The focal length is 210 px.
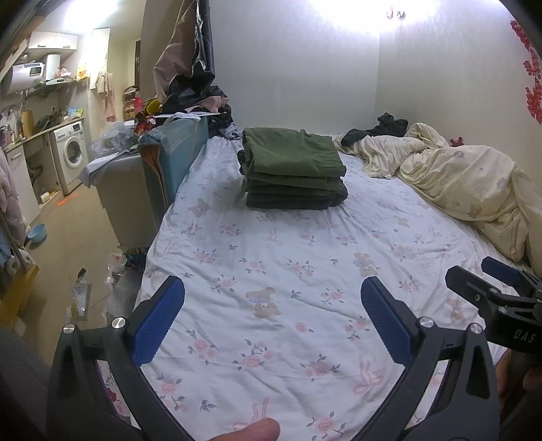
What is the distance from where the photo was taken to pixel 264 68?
1.361 metres

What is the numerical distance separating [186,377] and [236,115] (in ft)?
5.604

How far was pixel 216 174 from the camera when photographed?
0.722 m

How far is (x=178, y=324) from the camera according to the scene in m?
0.260

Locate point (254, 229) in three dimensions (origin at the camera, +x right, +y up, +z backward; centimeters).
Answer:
(-4.2, -2.8, -50.0)

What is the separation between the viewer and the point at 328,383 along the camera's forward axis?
0.207 meters

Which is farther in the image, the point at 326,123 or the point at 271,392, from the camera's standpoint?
the point at 326,123

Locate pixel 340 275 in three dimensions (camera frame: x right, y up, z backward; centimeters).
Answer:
(13.8, -11.5, -39.3)

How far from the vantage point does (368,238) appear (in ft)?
1.629

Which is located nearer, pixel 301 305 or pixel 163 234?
pixel 301 305

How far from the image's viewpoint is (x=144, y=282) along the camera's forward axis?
324 millimetres

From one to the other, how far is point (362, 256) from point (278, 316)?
0.818ft

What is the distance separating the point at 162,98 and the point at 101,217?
1.041 m

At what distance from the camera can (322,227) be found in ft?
1.750

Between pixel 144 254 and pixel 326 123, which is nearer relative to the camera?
pixel 144 254

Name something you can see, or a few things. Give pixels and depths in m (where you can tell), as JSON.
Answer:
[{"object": "blue bowl", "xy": [37, 232]}, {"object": "floral sheet", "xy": [271, 257], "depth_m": 0.426}, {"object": "crumpled cream duvet", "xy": [467, 183]}, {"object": "washing machine", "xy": [69, 153]}]

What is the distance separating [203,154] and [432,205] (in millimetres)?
1038

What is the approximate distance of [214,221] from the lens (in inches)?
20.24
